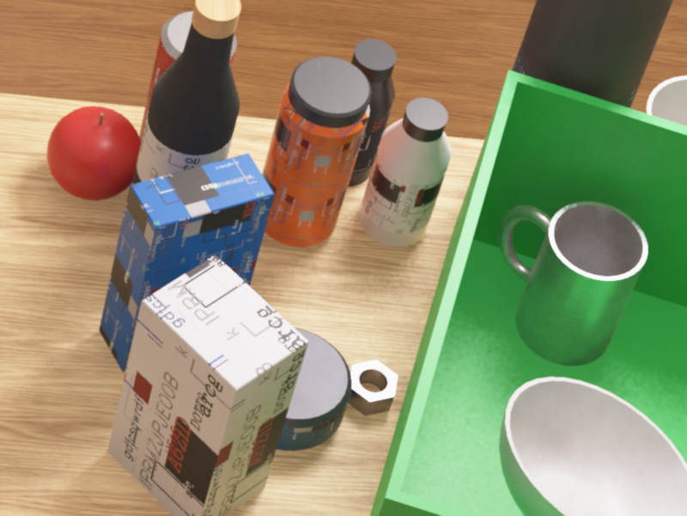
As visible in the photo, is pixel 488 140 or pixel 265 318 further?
pixel 488 140

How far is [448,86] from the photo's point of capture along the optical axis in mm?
3236

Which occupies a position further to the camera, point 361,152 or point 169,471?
point 361,152

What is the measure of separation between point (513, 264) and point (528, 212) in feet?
0.179

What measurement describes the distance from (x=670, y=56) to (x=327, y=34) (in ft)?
1.306

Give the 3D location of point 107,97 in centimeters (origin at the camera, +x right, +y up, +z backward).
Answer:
(-25.1, 17.0, -312.7)

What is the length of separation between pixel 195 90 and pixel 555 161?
272 millimetres

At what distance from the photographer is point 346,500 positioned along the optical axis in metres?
1.970

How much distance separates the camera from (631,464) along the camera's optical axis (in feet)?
6.307

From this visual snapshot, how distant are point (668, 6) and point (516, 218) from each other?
18.6 cm

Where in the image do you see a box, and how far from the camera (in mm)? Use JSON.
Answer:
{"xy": [183, 236], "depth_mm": 1908}

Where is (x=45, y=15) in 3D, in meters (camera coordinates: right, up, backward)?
(-0.324, 0.262, -3.185)

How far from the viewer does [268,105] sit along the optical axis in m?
3.165

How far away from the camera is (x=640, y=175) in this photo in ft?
6.720

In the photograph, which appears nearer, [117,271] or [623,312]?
[117,271]

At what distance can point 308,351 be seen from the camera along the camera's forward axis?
6.558ft

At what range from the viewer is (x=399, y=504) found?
1.767 m

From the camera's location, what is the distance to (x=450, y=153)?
6.811 feet
